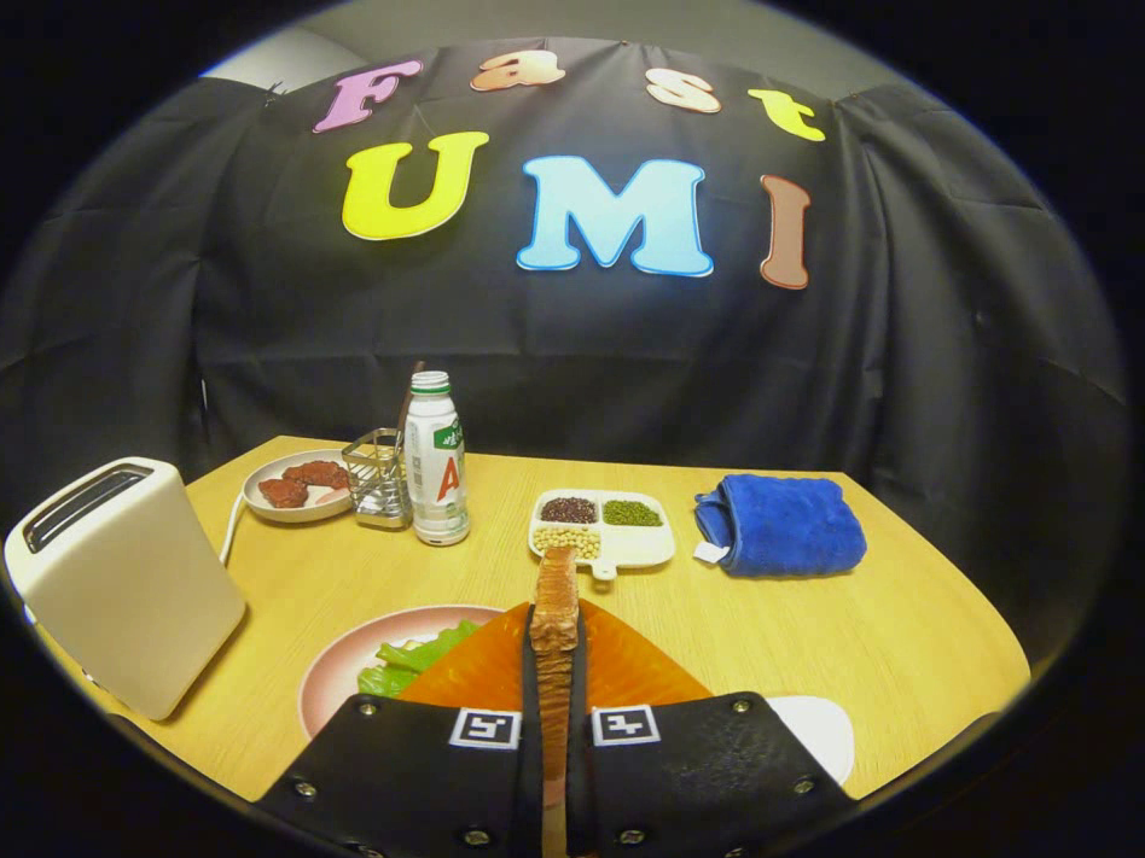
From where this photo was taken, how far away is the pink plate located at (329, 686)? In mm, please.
Close to 182mm.
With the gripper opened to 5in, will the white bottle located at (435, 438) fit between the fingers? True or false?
True.
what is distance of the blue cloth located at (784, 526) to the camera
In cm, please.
35.4cm, roughly.
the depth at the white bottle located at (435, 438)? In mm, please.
It's 346mm away.
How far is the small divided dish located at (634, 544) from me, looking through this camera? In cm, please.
The depth is 39.6cm.
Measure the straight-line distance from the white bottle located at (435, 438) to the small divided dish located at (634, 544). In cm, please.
23.3cm
